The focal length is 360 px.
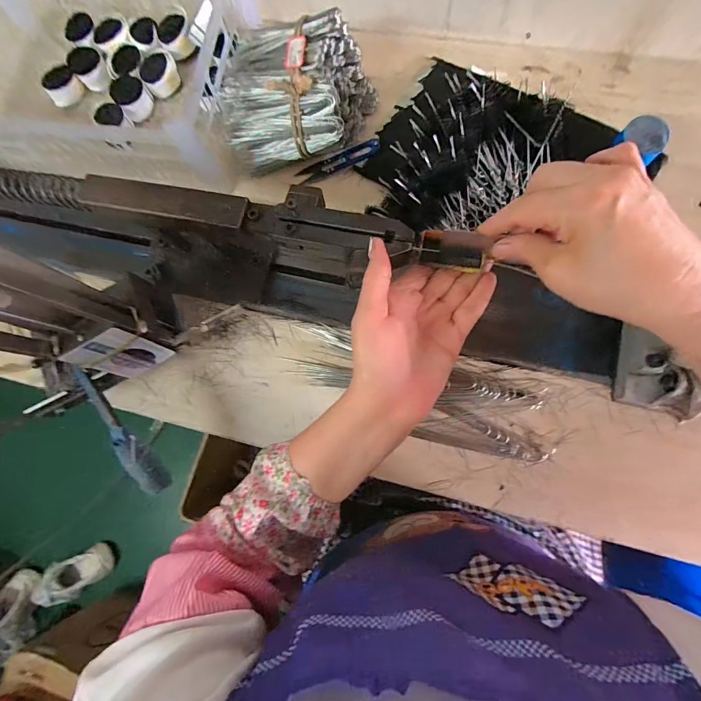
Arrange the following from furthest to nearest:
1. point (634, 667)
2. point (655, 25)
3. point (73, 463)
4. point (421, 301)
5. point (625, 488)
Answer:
point (73, 463)
point (655, 25)
point (625, 488)
point (421, 301)
point (634, 667)

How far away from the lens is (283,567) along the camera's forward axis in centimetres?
28.2

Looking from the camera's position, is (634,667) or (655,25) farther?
(655,25)

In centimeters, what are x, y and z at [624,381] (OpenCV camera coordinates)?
(25.1, 2.9, 33.1)

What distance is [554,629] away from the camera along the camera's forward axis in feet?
0.653

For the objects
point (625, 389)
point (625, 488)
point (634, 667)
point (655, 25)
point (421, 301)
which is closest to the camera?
point (634, 667)

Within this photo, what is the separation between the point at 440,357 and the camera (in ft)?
0.899

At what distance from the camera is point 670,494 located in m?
0.385

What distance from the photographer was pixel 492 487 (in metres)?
0.402

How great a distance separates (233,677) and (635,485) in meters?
0.419

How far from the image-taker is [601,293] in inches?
8.22

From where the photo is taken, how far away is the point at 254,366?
17.73 inches

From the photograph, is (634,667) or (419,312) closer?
(634,667)

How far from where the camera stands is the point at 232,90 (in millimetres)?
467

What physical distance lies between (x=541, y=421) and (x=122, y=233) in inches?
20.98

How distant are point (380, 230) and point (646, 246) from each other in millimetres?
172

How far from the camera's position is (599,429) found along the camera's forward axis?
1.320 ft

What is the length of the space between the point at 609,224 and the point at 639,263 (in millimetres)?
26

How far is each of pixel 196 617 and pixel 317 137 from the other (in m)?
0.494

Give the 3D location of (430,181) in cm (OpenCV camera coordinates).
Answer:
(8.8, -18.7, 40.0)

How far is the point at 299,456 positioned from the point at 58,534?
1.360m

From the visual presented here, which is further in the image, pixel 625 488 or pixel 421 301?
pixel 625 488

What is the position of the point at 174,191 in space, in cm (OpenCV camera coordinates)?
(-15.6, -14.1, 32.2)
